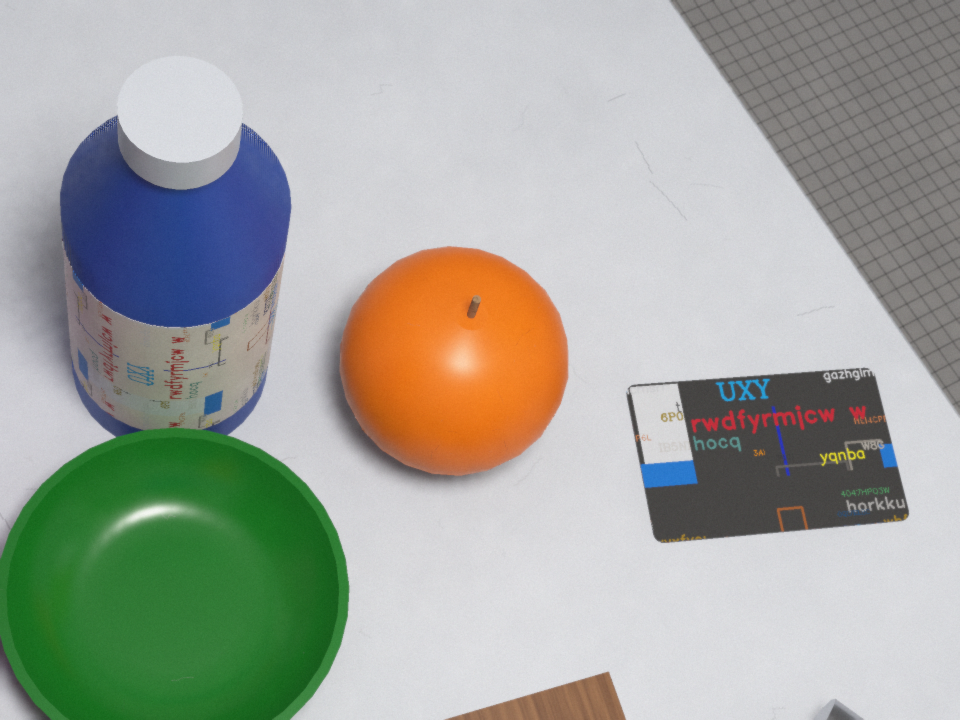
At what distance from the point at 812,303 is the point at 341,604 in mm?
198

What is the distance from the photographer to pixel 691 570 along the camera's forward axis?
0.590 metres

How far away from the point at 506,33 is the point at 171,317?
8.57 inches

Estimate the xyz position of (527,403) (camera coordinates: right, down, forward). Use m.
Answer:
(0.014, 0.013, 0.547)

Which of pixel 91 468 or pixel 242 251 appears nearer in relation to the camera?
pixel 242 251

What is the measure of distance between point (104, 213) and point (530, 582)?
0.602 feet

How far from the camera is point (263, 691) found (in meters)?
0.543

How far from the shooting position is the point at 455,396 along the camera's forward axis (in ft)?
1.767

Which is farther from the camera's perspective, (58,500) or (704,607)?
(704,607)

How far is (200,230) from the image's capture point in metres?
0.474

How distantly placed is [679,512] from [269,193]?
0.183 meters

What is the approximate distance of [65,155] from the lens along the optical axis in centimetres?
61.4

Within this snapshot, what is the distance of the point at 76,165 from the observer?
0.490m

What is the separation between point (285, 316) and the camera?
23.74 inches

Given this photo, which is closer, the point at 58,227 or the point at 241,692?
the point at 241,692

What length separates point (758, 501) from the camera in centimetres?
60.2

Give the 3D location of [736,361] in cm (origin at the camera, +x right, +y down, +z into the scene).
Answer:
(8.4, 0.0, 62.3)
